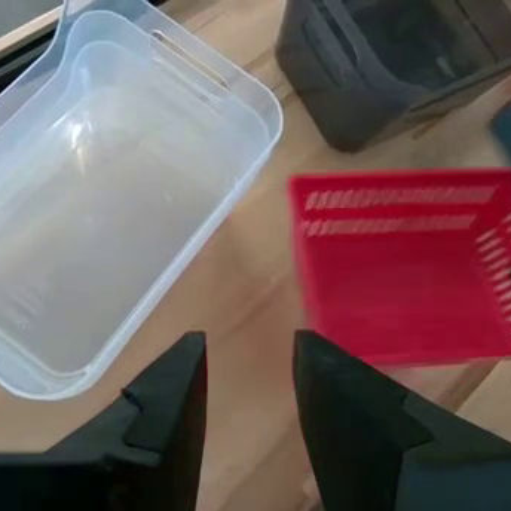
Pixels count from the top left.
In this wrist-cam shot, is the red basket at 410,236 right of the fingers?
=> yes
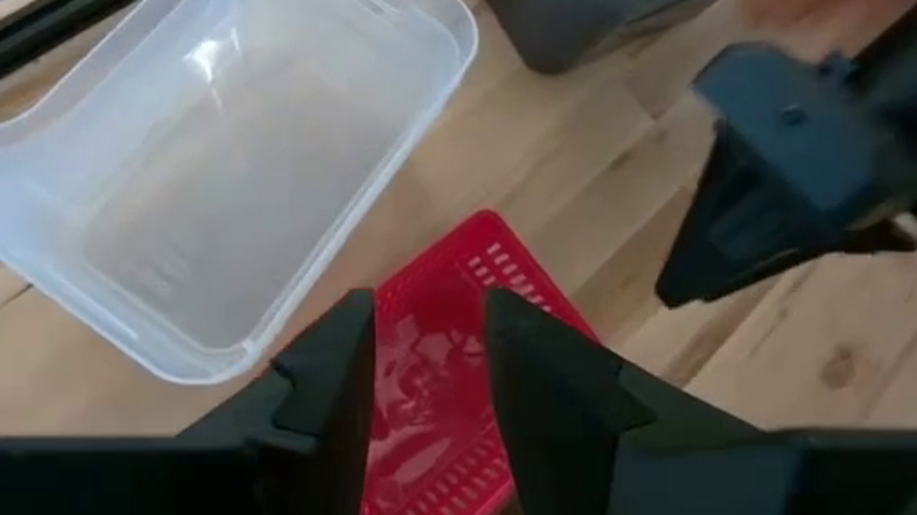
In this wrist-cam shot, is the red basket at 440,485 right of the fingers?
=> yes
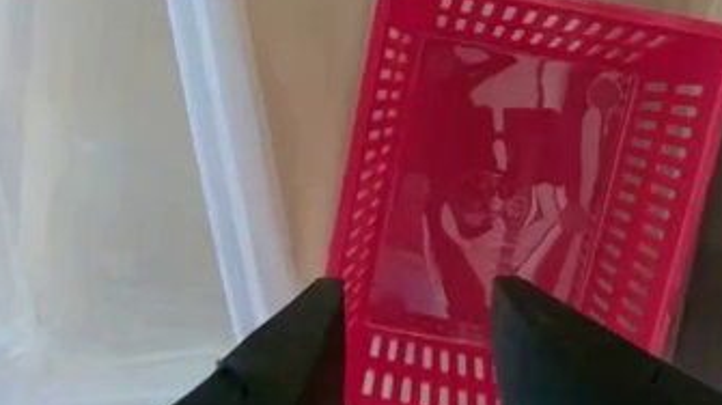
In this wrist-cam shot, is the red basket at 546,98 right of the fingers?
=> yes
